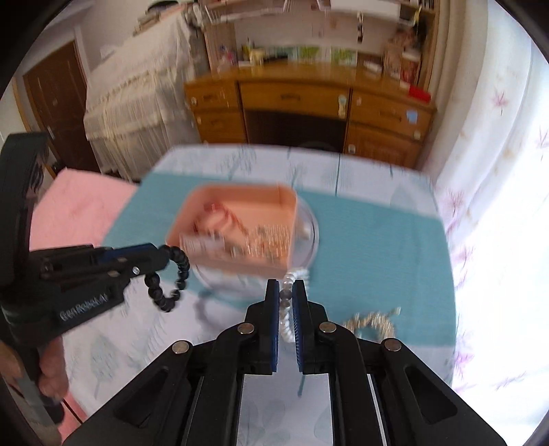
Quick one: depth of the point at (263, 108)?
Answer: The point at (263, 108) is at a depth of 85 centimeters.
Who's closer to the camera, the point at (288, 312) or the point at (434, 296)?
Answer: The point at (288, 312) and the point at (434, 296) differ in depth, and the closer of them is the point at (288, 312).
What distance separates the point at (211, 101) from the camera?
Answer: Looking through the camera, the point at (211, 101) is about 87 centimeters away.
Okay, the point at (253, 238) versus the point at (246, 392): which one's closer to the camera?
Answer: Out of the point at (253, 238) and the point at (246, 392), closest to the camera is the point at (246, 392).
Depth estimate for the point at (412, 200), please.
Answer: The point at (412, 200) sits 36 centimeters from the camera.
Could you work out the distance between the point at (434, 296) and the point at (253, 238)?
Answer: Measured in 3D, the distance from the point at (434, 296) to the point at (253, 238) is 29 centimeters.
